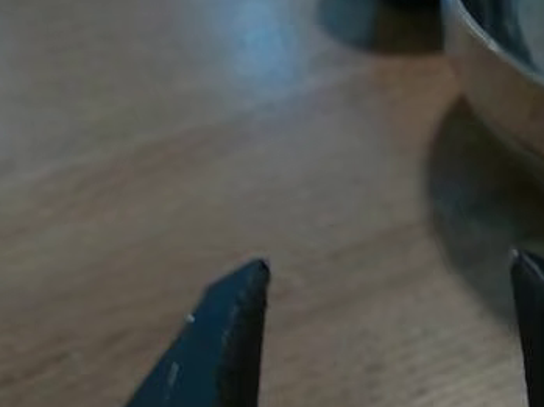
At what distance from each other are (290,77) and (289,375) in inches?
5.48

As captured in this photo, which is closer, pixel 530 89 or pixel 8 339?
pixel 530 89

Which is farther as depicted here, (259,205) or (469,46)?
(259,205)

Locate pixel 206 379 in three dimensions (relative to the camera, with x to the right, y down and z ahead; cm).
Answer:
(-0.7, 1.9, 7.1)

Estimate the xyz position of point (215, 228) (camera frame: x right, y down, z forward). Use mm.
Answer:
(-18, 8, 212)

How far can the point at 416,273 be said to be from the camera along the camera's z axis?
0.183 m

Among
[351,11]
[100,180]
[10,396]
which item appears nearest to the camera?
[10,396]

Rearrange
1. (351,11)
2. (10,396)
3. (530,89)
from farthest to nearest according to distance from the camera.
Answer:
(351,11) > (10,396) > (530,89)

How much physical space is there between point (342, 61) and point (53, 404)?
0.559 ft

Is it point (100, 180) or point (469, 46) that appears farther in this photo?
point (100, 180)

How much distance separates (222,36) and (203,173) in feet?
0.317

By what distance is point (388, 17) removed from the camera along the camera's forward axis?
0.950 feet

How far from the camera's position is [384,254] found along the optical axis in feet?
0.626

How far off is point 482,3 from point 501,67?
68mm

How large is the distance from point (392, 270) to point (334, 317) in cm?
2.3

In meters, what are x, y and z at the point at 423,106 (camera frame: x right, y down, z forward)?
(0.057, -0.036, 0.237)

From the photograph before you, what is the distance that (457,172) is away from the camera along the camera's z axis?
210mm

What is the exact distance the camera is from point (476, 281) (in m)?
0.178

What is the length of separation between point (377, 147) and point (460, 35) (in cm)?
6.2

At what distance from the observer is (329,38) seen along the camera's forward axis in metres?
0.283

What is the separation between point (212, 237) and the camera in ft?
0.686

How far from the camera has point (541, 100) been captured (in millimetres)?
145

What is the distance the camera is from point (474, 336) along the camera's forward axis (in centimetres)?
16.5
